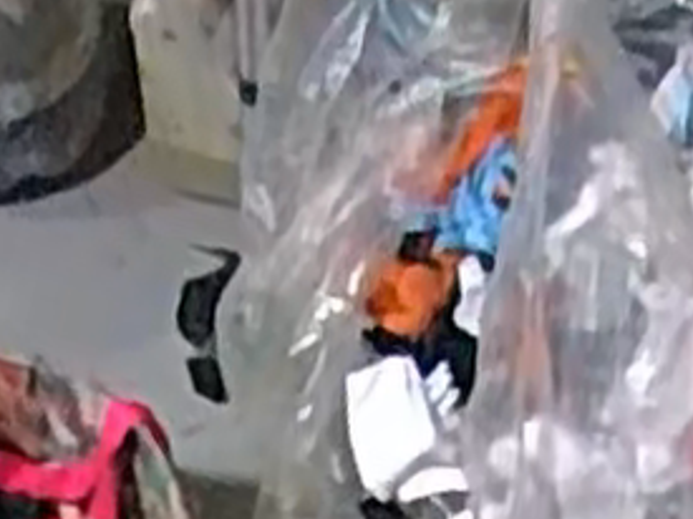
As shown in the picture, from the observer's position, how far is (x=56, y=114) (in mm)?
1624

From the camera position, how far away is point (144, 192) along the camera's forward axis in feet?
5.569

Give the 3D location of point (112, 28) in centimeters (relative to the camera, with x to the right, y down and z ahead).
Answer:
(-20.0, -19.7, 156.5)

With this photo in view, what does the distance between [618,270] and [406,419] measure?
206 millimetres

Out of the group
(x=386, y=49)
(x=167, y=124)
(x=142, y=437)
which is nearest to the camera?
(x=142, y=437)

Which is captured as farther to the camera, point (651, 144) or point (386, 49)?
point (386, 49)

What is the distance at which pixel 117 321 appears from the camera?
1.817 metres

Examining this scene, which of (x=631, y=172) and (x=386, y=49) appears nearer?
(x=631, y=172)

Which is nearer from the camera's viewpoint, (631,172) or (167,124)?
(631,172)

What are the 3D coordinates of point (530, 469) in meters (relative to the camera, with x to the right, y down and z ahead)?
(0.128, 0.146, 1.262)

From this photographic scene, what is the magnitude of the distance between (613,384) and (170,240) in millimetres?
668

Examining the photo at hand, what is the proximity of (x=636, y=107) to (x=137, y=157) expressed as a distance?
60.2 centimetres

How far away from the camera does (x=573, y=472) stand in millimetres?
1244

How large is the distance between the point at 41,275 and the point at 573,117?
76.3cm

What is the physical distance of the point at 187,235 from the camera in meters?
1.716

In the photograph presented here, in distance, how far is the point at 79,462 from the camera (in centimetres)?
123.2

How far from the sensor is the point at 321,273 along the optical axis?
137.5cm

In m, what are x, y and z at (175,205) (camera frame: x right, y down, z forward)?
(-0.159, -0.050, 1.698)

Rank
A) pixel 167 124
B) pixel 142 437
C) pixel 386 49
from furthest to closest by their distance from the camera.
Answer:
1. pixel 167 124
2. pixel 386 49
3. pixel 142 437

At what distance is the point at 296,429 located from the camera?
138.8 centimetres

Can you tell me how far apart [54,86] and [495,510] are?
0.574m

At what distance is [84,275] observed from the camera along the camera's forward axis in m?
1.782

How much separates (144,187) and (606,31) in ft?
1.993
